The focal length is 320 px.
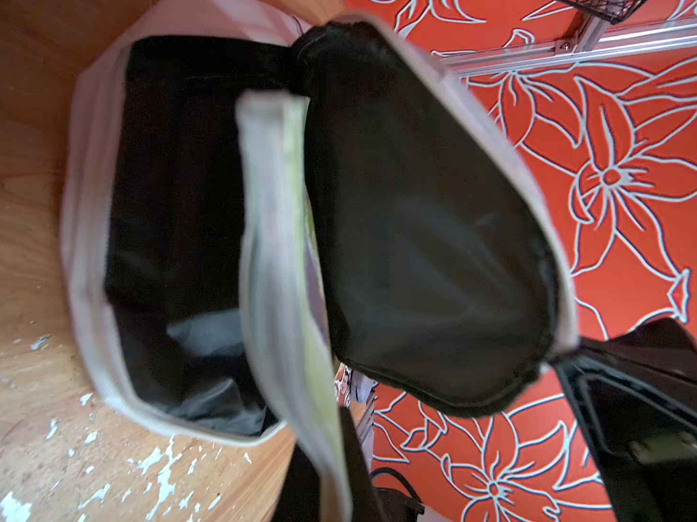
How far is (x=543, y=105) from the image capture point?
2.264 ft

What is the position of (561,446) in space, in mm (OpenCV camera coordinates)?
(430, 355, 716)

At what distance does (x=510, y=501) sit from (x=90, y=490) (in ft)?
2.766

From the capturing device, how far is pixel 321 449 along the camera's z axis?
77 millimetres

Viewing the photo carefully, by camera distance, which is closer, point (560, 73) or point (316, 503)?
point (316, 503)

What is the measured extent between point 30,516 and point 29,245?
0.125m

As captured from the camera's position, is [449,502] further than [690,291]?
Yes

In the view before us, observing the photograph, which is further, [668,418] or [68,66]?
[668,418]

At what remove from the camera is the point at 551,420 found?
71.7 centimetres

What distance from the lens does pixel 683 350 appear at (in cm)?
18.8

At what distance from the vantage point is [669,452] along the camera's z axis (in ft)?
0.579

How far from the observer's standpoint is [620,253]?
2.181 ft

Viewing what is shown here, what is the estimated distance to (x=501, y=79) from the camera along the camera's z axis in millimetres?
710

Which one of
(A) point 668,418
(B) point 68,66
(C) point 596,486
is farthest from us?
(C) point 596,486

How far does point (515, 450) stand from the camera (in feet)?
2.439

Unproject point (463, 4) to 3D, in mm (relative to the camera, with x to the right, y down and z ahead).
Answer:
(197, -417, 550)

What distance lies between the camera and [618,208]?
0.661m

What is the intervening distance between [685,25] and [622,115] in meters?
0.151

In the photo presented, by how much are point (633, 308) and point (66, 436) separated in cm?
85.2

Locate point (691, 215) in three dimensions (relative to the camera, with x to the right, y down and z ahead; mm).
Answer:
(616, -79, 629)

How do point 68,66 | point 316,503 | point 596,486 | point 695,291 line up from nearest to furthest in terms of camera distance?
point 316,503, point 68,66, point 695,291, point 596,486

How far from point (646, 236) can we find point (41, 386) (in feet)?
2.869

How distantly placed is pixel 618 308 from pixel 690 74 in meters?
0.419
